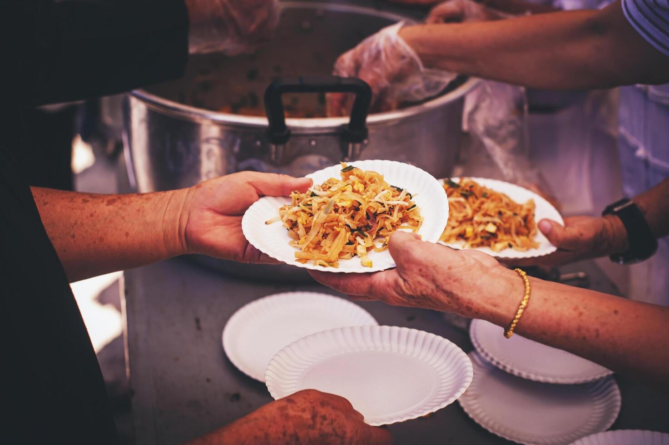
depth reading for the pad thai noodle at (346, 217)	82 cm
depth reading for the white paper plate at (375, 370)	78 cm
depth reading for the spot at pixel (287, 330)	95 cm
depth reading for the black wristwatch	98 cm
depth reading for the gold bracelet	74 cm
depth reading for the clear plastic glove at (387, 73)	106 cm
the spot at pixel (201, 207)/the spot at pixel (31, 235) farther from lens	The spot at pixel (201, 207)
